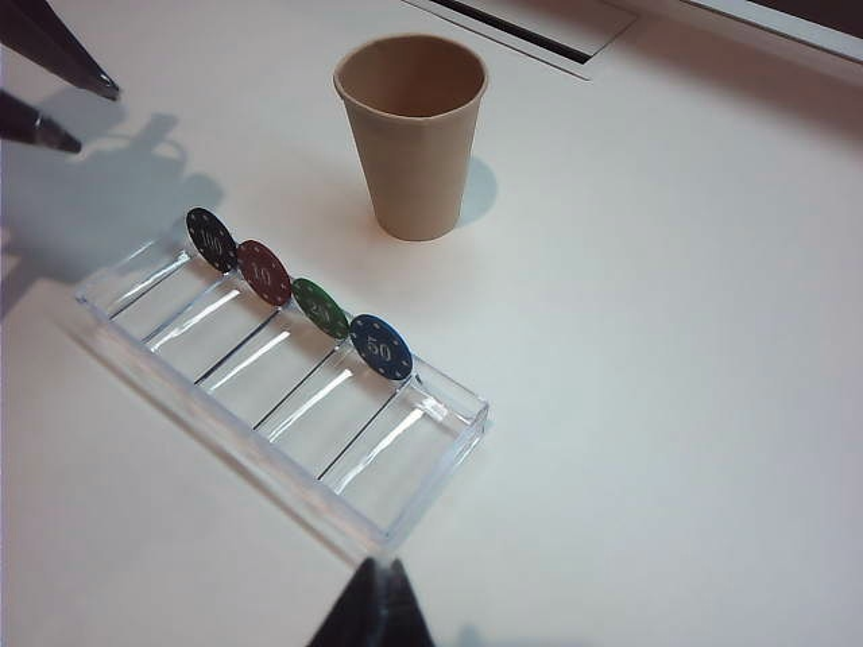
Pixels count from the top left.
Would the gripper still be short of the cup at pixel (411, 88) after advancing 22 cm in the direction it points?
Yes
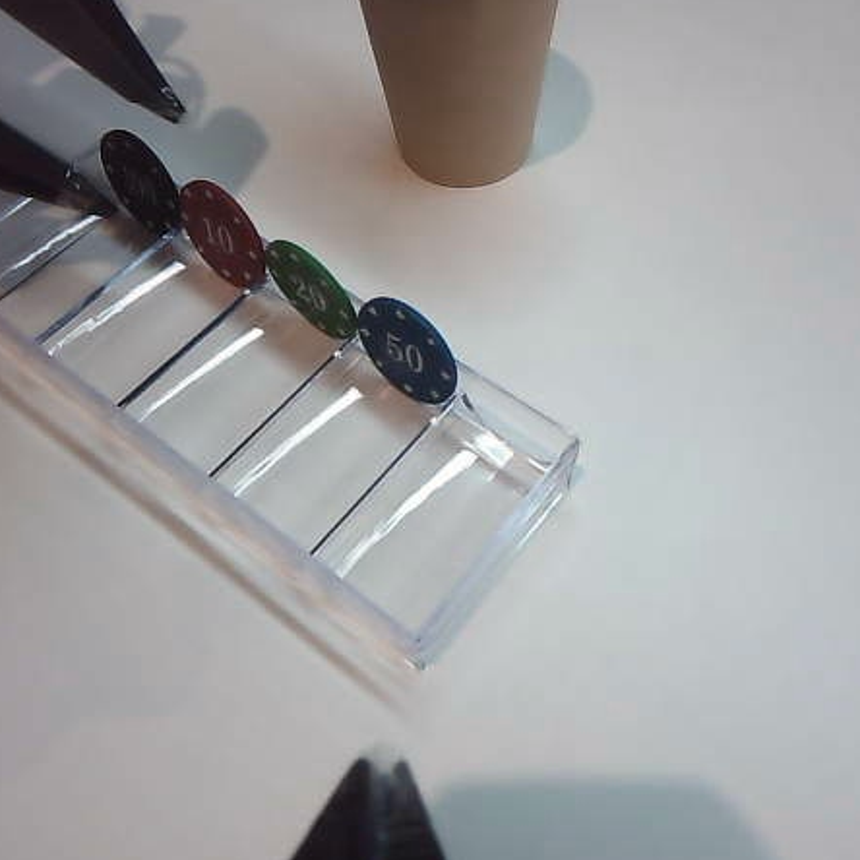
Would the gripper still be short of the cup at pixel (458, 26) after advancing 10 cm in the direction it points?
Yes
